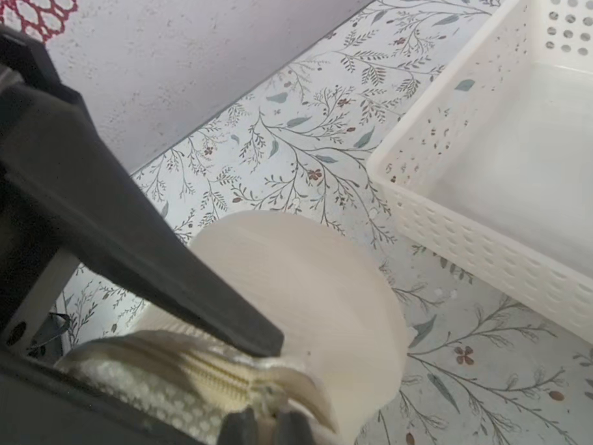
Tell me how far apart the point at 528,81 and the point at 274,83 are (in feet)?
1.014

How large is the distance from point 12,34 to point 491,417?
0.337m

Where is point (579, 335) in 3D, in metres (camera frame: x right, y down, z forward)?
(0.192, 0.071, 0.320)

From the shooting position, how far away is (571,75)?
0.440 m

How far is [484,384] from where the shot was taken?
0.327 metres

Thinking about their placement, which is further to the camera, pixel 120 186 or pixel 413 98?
pixel 413 98

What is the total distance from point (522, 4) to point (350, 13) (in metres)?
0.360

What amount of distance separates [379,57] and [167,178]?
31.2cm

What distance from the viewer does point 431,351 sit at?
0.349 meters

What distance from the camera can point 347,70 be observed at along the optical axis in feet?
1.858

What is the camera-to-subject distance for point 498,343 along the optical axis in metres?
0.338

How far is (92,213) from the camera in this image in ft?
0.331

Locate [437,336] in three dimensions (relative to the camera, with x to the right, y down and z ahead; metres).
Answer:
(0.107, 0.081, 0.354)

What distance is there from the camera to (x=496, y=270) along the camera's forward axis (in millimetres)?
331

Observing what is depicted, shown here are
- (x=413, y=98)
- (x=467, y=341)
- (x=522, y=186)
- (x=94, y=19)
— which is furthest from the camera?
(x=94, y=19)

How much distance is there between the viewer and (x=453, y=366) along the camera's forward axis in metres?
0.339

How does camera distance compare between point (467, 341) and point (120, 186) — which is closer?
point (120, 186)

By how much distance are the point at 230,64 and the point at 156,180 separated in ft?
0.714

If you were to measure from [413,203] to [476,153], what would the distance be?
0.131 m

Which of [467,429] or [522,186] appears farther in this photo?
[522,186]

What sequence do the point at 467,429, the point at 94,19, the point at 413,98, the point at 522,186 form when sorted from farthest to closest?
the point at 94,19 → the point at 413,98 → the point at 522,186 → the point at 467,429

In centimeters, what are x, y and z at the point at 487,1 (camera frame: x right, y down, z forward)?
(23.9, -26.0, 55.2)

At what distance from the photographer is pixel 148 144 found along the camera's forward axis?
26.42 inches
